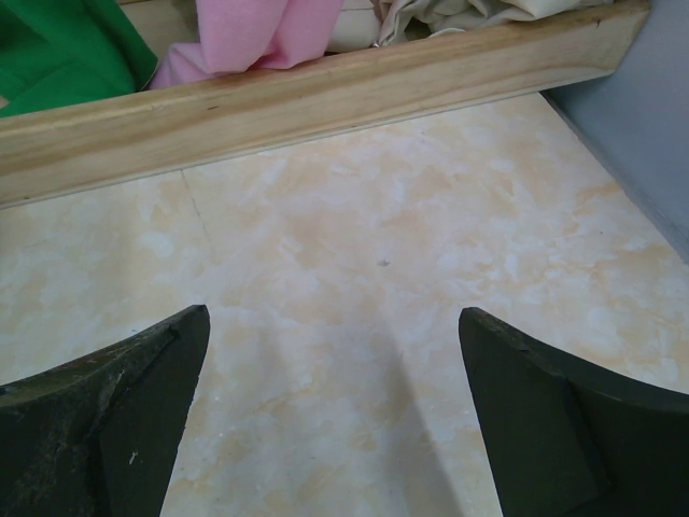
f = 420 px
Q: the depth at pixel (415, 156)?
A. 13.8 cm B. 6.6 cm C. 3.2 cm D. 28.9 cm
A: D
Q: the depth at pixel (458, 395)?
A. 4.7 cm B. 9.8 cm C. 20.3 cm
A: C
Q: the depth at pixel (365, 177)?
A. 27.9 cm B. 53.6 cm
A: A
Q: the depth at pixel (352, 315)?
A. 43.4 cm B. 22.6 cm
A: B
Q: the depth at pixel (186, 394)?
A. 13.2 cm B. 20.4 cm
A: A
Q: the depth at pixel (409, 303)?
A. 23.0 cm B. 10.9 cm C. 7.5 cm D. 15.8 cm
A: A
